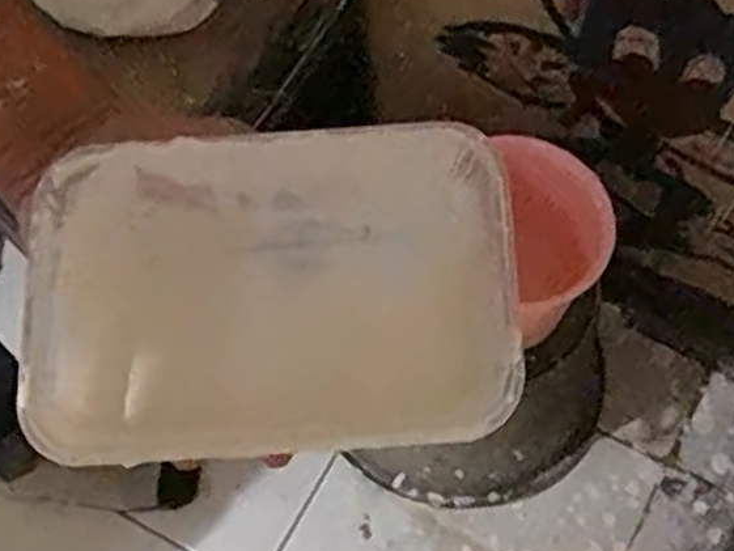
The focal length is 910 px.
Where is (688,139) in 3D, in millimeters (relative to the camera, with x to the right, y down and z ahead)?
(244, -103, 684)

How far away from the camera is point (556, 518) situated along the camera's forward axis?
2.792 ft

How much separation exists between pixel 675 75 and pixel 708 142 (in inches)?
2.67

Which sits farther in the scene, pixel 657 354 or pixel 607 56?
pixel 657 354

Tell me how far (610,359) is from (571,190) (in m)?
0.307

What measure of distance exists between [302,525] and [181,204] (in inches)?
22.80

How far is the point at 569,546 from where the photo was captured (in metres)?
0.841

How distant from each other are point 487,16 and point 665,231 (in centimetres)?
25.4

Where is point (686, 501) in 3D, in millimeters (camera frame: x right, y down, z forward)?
(308, 219, 853)

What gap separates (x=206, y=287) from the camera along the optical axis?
0.365 m

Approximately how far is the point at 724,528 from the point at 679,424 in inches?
4.17

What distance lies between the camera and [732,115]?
653mm

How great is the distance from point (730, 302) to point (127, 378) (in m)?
0.648

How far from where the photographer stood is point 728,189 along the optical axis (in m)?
0.713

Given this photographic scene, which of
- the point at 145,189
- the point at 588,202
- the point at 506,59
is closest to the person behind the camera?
the point at 145,189

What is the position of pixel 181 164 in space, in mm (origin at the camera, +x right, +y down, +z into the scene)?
(-71, -42, 355)

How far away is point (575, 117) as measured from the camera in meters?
0.730

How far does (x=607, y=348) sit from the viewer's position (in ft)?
2.940

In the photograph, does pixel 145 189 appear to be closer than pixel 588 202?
Yes

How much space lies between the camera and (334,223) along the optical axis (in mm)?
364

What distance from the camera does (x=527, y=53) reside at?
0.700 m

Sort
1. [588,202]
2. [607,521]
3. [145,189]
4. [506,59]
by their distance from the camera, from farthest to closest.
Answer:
[607,521], [506,59], [588,202], [145,189]

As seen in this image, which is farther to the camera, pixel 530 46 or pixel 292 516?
pixel 292 516
